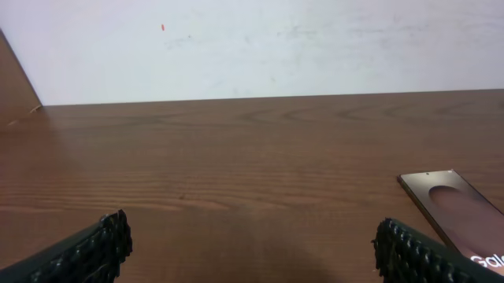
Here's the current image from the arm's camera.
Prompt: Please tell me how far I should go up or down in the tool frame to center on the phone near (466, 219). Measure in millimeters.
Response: 126 millimeters down

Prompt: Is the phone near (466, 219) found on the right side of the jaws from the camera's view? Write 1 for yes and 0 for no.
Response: 1

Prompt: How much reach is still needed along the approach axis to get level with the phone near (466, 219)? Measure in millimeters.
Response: 140 millimeters

